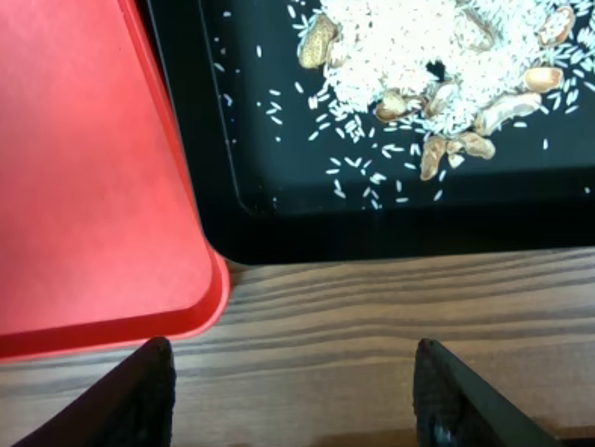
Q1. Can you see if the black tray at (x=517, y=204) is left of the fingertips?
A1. no

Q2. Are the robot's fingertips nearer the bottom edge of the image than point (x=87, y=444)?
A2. no

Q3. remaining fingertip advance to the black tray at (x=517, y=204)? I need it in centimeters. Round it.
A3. 16 centimeters

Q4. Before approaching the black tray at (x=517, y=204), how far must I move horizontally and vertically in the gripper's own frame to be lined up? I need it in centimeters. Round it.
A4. right by 12 centimeters, down by 5 centimeters

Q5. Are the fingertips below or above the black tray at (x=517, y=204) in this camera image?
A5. below

